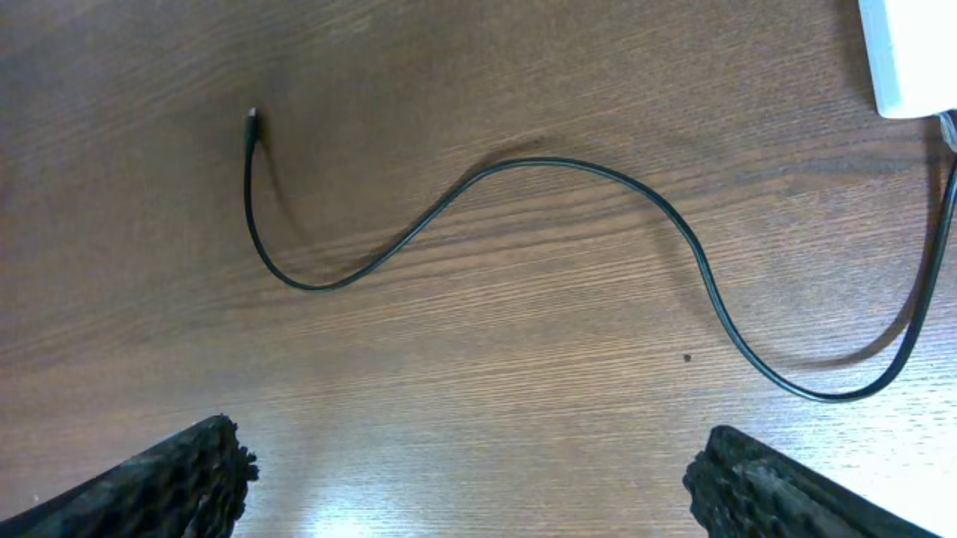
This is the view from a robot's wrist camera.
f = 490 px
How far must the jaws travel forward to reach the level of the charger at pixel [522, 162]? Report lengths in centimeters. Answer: 22.0
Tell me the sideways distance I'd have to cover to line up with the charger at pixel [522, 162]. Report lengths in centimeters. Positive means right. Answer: +2.8
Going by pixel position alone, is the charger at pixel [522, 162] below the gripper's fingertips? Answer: no
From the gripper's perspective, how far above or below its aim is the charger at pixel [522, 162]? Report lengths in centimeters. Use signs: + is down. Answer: -0.8
